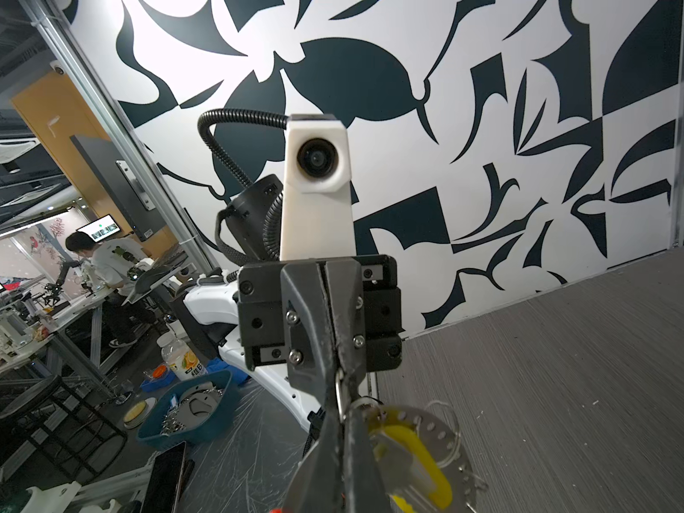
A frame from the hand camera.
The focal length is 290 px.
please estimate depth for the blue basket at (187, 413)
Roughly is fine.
739 mm

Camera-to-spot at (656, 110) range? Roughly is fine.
555 mm

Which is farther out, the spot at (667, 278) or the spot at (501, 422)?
the spot at (667, 278)

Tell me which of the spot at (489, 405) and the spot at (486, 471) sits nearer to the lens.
the spot at (486, 471)

